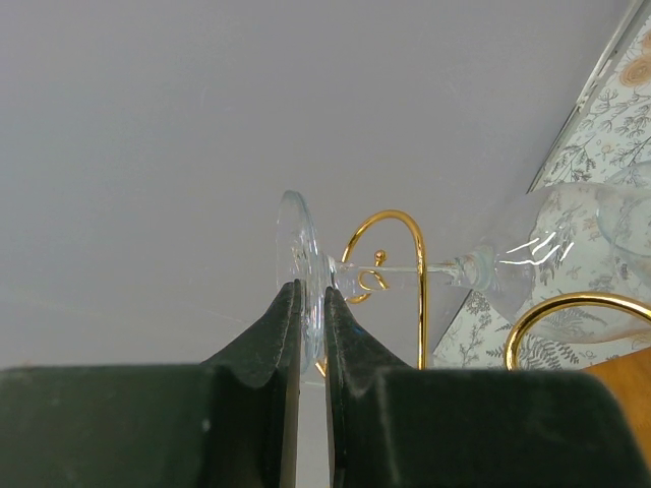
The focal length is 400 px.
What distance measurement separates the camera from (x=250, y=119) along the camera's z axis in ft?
1.224

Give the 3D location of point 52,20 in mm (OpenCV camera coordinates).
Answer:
(-200, -171, 297)

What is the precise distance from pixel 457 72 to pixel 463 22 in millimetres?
48

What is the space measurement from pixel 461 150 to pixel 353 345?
44.1cm

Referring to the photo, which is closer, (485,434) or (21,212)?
(485,434)

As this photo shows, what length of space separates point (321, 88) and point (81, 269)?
0.285 metres

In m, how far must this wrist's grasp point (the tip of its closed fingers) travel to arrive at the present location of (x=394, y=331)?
0.418

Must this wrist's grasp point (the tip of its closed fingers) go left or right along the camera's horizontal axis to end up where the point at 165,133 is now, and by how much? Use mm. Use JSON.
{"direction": "left", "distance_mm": 134}

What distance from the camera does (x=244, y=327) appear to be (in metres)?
0.454

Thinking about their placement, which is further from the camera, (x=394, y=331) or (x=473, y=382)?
(x=394, y=331)

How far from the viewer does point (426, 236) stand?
503 millimetres

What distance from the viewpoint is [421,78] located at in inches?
16.58

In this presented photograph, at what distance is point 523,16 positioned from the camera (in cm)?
43.7

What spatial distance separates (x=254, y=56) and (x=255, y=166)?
0.322 ft

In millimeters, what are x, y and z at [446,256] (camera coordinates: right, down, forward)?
(170, 12, 528)

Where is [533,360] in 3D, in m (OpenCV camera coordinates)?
(0.243, 0.127, 0.446)

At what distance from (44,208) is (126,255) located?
78mm

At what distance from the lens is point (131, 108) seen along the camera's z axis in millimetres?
338

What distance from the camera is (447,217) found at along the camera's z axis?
0.504 meters

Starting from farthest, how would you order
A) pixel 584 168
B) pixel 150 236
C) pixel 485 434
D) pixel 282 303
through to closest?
pixel 584 168
pixel 150 236
pixel 282 303
pixel 485 434

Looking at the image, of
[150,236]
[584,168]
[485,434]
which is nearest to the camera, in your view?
[485,434]

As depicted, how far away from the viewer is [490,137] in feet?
1.589

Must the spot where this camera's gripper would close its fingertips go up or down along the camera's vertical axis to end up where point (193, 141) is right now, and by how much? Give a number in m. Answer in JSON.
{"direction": "up", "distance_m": 0.114}

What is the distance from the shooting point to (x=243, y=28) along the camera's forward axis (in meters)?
0.342

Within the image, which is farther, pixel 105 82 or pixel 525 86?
pixel 525 86

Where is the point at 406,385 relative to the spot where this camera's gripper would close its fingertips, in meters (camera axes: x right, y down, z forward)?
(0.009, -0.006, -0.114)
